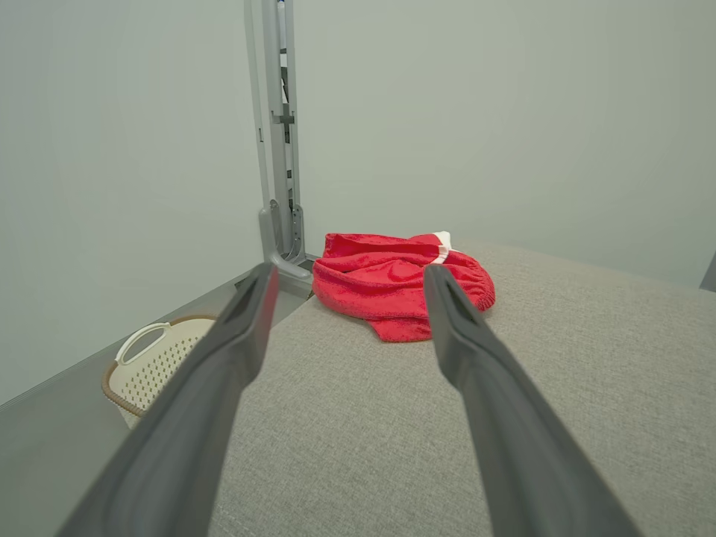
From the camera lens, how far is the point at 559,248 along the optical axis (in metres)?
0.808

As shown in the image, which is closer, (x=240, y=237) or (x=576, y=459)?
(x=576, y=459)

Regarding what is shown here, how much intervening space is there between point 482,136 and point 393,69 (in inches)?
10.00

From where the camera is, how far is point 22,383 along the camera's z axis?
63.2 centimetres

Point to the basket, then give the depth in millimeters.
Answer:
(150,365), 666 millimeters

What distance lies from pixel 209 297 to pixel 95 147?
0.453 meters

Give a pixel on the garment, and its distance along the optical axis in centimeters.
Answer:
[395, 283], 37.6 centimeters

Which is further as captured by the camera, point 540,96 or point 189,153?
point 189,153

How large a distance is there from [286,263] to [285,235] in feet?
0.451

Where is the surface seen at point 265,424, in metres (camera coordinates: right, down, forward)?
(-0.072, 0.121, 0.282)

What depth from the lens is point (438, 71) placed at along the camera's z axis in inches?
30.65

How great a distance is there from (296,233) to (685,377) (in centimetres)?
99.2

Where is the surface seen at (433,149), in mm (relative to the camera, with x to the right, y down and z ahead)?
(175, -278, 852)

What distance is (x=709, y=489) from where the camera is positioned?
0.741 ft

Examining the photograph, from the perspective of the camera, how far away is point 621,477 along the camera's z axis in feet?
0.774

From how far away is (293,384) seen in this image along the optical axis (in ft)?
1.024

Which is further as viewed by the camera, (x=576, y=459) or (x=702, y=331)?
(x=702, y=331)

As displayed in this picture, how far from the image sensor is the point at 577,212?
76.6 centimetres

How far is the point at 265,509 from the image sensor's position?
9.20 inches
